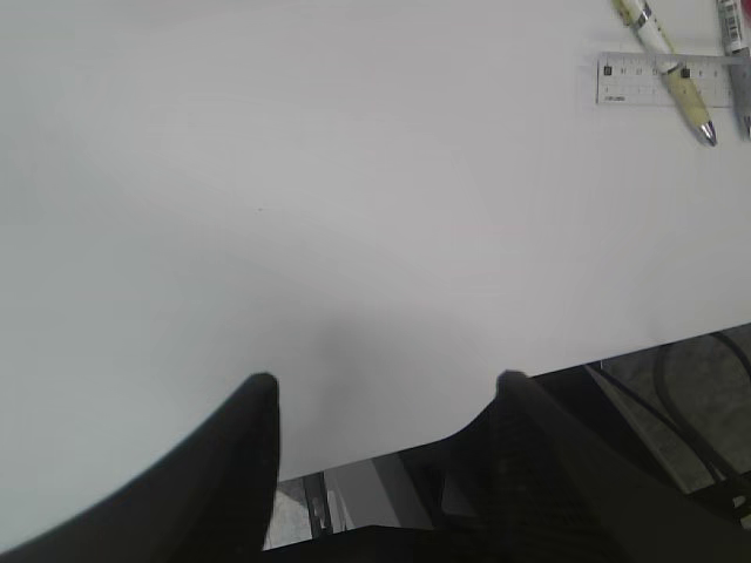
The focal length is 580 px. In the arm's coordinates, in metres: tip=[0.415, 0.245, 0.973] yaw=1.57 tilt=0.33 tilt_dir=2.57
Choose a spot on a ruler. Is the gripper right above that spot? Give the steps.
Ruler: at (629, 81)
Where the gripper would land: (315, 284)
Offset right in the picture ~ 0.188 m
Offset up in the picture ~ 0.121 m
Picture right, in the arm's axes = (cos(yaw), sin(yaw)) = (cos(1.57), sin(1.57)) = (0.001, 1.000)
Picture up, in the arm's axes = (-sin(yaw), cos(yaw)) = (-1.000, 0.001)
Move = offset right * picture right + offset up * picture up = 0.188 * (0.001, 1.000) + 0.121 * (-1.000, 0.001) = (-0.121, 0.188) m
Target = tip + move = (0.415, 0.245) + (-0.121, 0.188) = (0.294, 0.433) m
Length of the move = sqrt((-0.121)**2 + 0.188**2) = 0.224 m
Lined up (within 0.02 m)? 0.224 >= 0.02, so no
